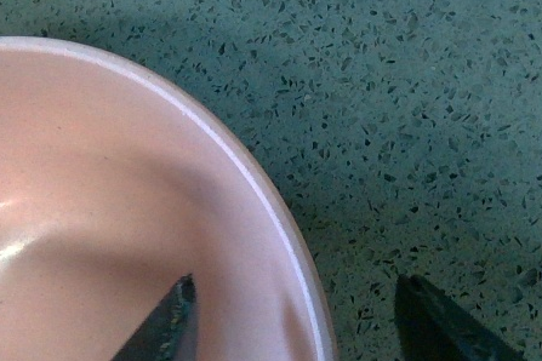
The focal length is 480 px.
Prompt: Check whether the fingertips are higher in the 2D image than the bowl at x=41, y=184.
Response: no

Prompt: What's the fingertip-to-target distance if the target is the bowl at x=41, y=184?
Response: 7.5 cm

